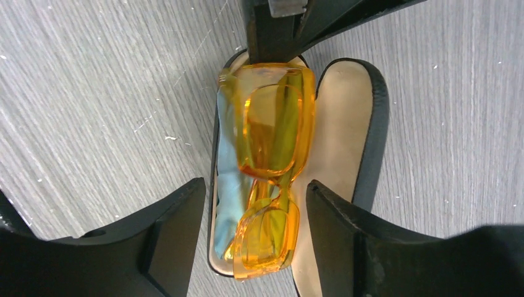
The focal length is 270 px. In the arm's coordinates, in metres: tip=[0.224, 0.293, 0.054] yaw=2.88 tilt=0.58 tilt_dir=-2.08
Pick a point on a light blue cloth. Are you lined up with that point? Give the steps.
Light blue cloth: pixel (233, 182)
Going straight down, the gripper lands at: (253, 184)
Error right in the picture ≈ -0.011 m
Error up in the picture ≈ 0.004 m
Picture right, in the arm's axes = (cos(yaw), sin(yaw)) = (cos(2.88), sin(2.88)) = (-0.966, 0.259)
Picture up, in the arm's axes = (-sin(yaw), cos(yaw)) = (-0.259, -0.966)
Move = error right × picture right + error up × picture up = -0.011 × (-0.966, 0.259) + 0.004 × (-0.259, -0.966) = (0.010, -0.007) m
Goal = tip + move = (0.224, 0.293) + (0.010, -0.007) = (0.234, 0.286) m
Length of the move = √(0.010² + (-0.007)²) = 0.012 m
Lined up (within 0.02 m)? 0.012 < 0.02, so yes
